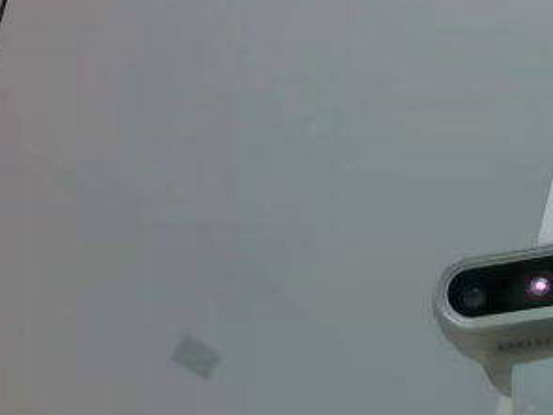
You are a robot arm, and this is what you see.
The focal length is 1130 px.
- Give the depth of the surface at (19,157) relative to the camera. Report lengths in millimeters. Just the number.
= 798
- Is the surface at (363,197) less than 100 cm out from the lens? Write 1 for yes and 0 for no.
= 1
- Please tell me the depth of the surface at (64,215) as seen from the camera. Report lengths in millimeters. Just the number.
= 787
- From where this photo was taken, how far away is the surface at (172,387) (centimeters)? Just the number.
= 75.8
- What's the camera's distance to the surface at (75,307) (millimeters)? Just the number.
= 774
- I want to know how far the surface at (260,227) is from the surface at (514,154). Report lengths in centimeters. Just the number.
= 17.9
